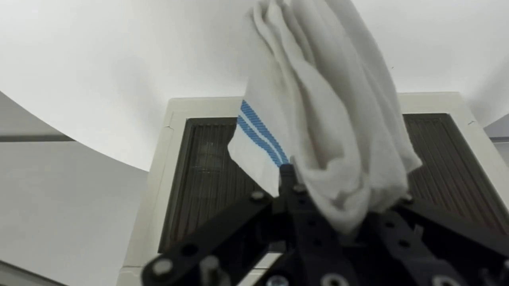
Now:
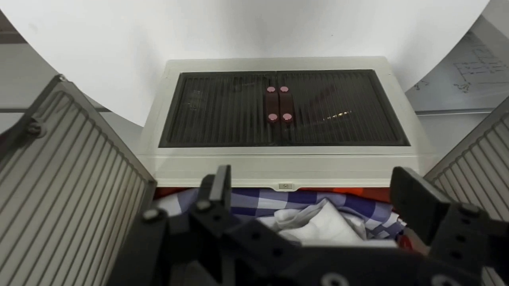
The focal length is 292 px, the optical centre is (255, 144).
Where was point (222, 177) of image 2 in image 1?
on the gripper
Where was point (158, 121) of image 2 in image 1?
[159, 201]
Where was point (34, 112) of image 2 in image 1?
out of view
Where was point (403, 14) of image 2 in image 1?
[497, 41]
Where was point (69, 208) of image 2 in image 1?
out of view
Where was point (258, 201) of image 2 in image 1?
out of view
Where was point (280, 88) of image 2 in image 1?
hidden
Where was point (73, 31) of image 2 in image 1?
[43, 67]
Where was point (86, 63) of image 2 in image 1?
[65, 102]
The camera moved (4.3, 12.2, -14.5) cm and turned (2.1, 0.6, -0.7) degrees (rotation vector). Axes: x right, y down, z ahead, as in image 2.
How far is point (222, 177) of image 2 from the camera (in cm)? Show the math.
In image 1: it moves with the camera, so can't triangulate
Depth ≈ 14.1 cm
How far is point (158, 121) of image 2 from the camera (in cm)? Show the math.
In image 1: (159, 201)
Lens distortion: small
Corrected for the turn = (159, 201) rotated by (-2.1, -0.6, 0.7) degrees = (154, 211)
Shift in y = 211 − 121 = 90 px
Pixels from centre = 211 − 144 = 67 px
Depth = (focal length × move down − pixels from centre × move ahead) / shift = (292 × 12.2 − 67 × (-14.5)) / 90 = (3562.4 − (-971.5)) / 90 = 4533.9 / 90 = 50.4 cm
